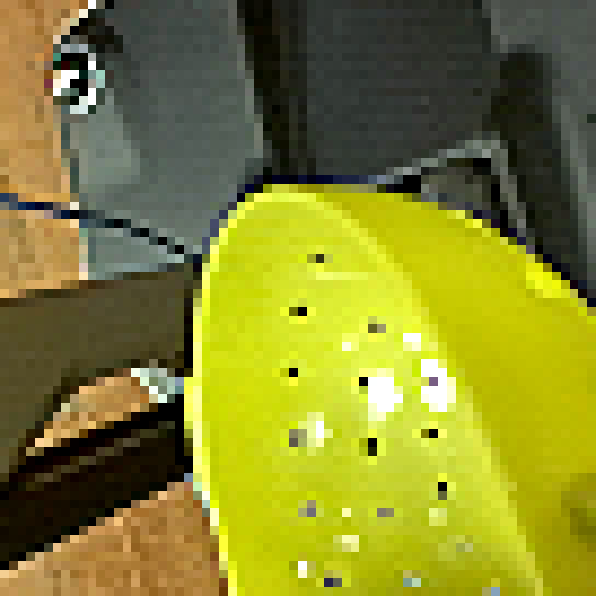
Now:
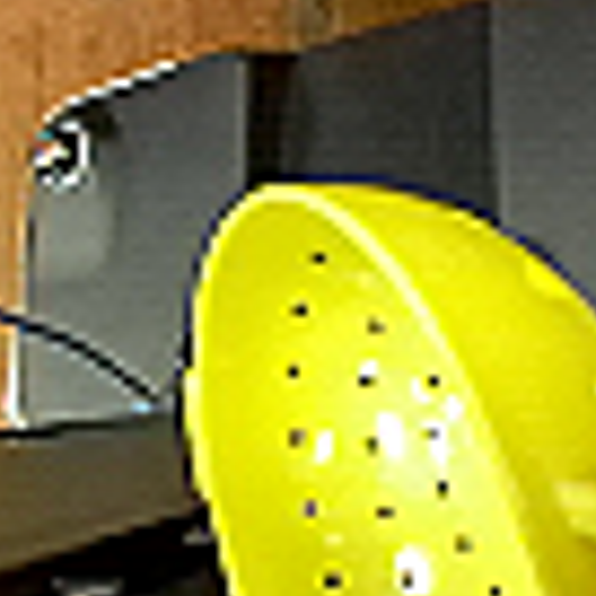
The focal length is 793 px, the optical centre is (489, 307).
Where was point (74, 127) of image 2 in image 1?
[79, 46]
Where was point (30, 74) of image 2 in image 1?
[29, 15]
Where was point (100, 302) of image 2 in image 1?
[151, 206]
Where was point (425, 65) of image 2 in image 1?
out of view
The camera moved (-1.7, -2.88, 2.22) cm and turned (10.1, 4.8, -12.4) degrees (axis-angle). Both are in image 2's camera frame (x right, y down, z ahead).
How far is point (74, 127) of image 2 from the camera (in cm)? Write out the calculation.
Same point in image 1: (79, 46)
Lens distortion: small
Corrected for the turn = (79, 46) rotated by (-10.1, -4.8, 12.4) degrees = (67, 98)
Parallax in y = 98 - 127 = -29 px
Pixels from centre = 98 - 307 = -209 px
Depth = (focal length * move down - pixels from centre * move ahead) / parallax = (793 * (-2.88) - (-209) * 2.22) / (-29) = (-2283.84 - (-463.98)) / (-29) = -1819.86 / (-29) = 62.8 cm
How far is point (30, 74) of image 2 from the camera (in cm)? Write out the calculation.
Same point in image 1: (29, 15)
Lens distortion: small
Corrected for the turn = (29, 15) rotated by (-10.1, -4.8, 12.4) degrees = (26, 58)
Parallax in y = 58 - 74 = -16 px
Pixels from centre = 58 - 307 = -249 px
Depth = (focal length * move down - pixels from centre * move ahead) / parallax = (793 * (-2.88) - (-249) * 2.22) / (-16) = (-2283.84 - (-552.78)) / (-16) = -1731.06 / (-16) = 108.2 cm
